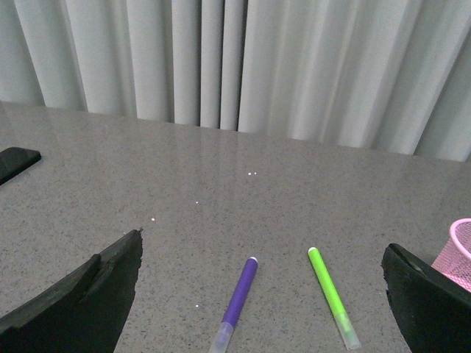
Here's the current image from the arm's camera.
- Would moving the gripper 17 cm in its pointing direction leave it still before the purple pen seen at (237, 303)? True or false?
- False
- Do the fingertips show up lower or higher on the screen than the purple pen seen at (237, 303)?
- Higher
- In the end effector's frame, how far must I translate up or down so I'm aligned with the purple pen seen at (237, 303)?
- Down 20.7 cm
